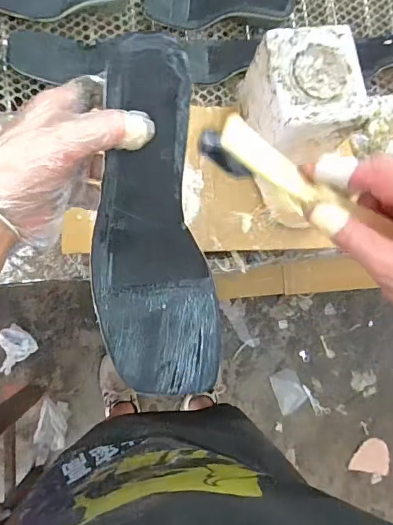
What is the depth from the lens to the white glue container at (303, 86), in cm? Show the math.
Edge pixels: (303, 27), (303, 163)
Physical span across the view: about 16.2 cm
Span in the image = 163 - 27 = 136 px
Focal length: about 420 px
Depth = focal length * physical span / span in the image = 420 * 16.2 / 136 = 50.0 cm
